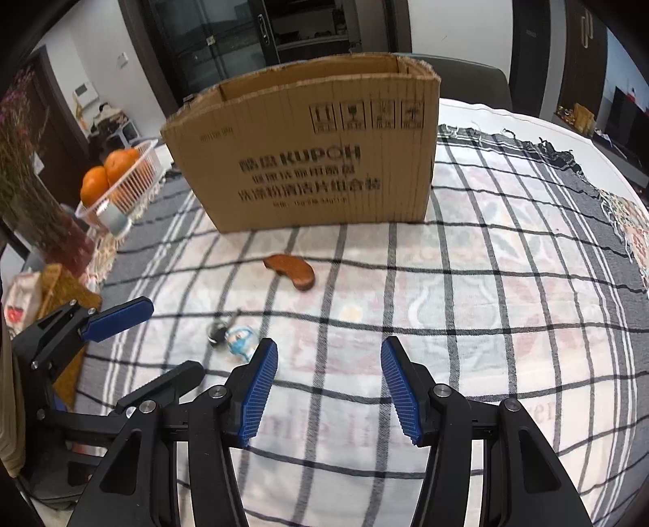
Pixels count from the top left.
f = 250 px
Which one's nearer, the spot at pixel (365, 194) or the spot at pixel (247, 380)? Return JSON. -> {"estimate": "spot at pixel (247, 380)"}
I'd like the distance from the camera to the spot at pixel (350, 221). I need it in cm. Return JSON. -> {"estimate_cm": 25.1}
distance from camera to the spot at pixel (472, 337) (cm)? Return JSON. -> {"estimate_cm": 17.6}
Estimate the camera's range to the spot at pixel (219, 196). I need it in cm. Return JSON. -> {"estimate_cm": 22.7}
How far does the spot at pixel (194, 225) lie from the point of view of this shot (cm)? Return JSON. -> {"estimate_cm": 30.6}
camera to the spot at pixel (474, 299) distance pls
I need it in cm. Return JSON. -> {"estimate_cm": 19.2}
